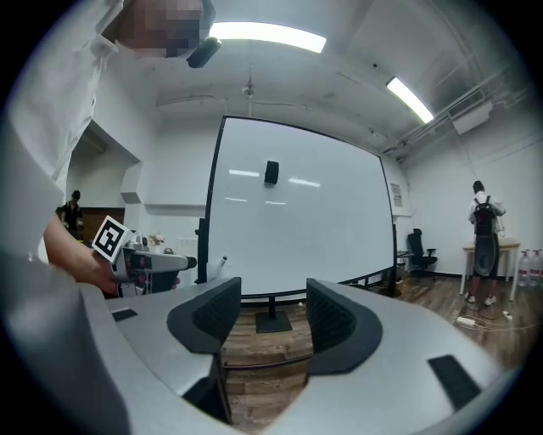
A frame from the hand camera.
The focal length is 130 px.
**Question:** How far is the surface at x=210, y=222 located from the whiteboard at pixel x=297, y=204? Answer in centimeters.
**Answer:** 38.9 centimeters

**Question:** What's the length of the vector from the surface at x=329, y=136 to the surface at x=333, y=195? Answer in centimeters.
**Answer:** 43.1 centimeters

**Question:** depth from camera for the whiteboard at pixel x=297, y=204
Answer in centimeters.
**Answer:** 58.1 centimeters

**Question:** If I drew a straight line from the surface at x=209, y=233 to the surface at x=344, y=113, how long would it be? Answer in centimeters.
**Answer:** 295.4 centimeters

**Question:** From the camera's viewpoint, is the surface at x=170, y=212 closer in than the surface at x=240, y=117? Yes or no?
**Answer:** No

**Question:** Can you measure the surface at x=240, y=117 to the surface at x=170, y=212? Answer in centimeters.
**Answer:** 180.4 centimeters

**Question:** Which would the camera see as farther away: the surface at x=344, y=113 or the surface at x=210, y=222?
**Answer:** The surface at x=344, y=113

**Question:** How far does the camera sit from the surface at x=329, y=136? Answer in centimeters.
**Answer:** 72.3 centimeters

